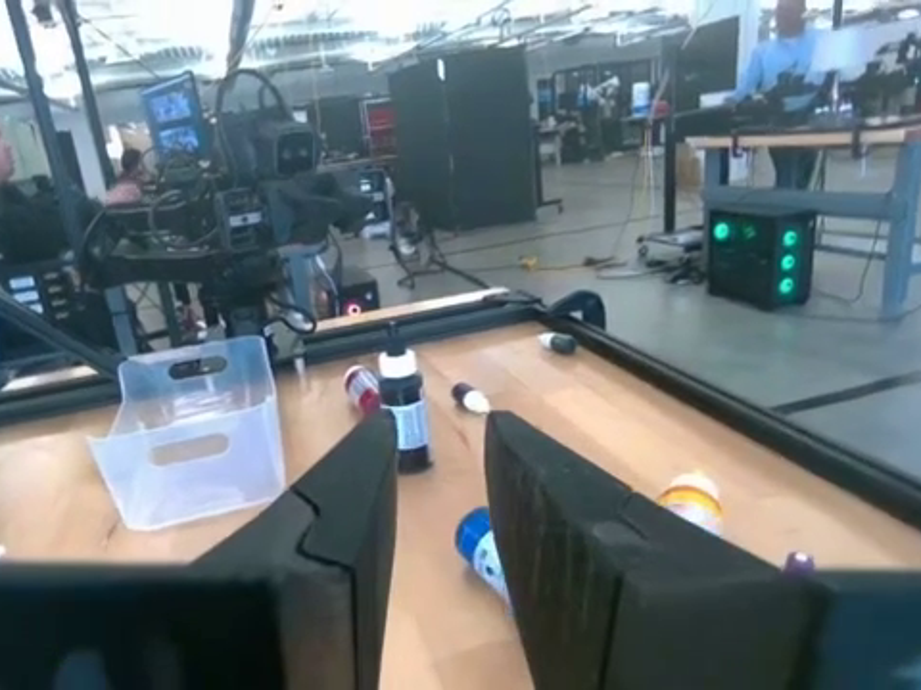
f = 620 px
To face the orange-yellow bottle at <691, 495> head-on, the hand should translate seven inches right and six inches down.
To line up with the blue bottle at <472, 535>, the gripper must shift right.
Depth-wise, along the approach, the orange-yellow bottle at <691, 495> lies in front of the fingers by eight inches.
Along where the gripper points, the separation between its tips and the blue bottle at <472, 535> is eight inches.
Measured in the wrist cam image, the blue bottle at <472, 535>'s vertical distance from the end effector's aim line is seven inches down.
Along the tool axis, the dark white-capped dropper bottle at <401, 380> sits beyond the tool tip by thirteen inches.
